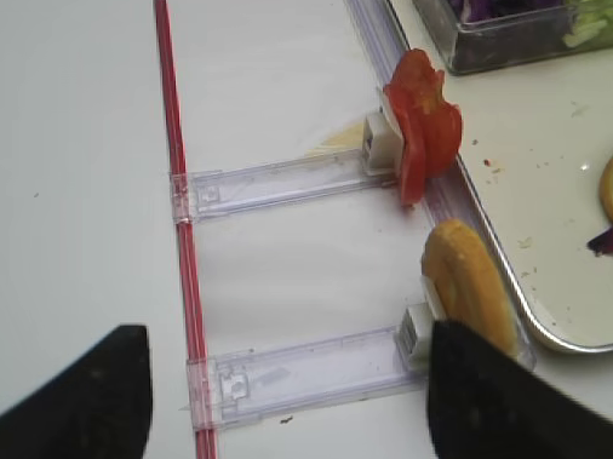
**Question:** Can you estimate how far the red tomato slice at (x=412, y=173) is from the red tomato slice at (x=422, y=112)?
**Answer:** Approx. 50mm.

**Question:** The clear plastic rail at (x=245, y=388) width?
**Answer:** Approx. 35mm.

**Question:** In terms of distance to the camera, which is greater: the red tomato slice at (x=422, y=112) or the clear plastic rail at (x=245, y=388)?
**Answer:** The red tomato slice.

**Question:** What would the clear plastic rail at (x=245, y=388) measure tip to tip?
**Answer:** Approx. 121mm.

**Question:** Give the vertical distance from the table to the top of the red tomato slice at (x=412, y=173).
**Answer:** Approx. 50mm.

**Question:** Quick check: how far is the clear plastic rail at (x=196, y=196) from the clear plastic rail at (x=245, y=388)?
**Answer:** Approx. 139mm.

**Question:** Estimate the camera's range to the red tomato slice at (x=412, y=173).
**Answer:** Approx. 357mm.

